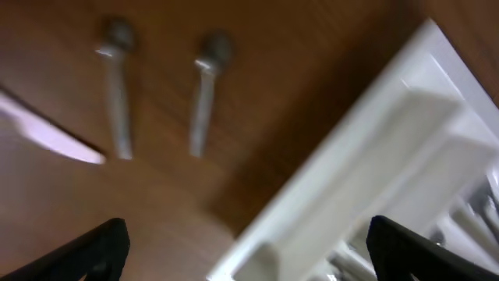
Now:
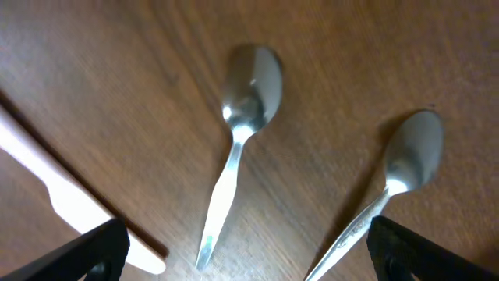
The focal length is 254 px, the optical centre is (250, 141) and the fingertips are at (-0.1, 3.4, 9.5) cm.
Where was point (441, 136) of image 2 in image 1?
[227, 40]
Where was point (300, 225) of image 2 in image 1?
[170, 109]
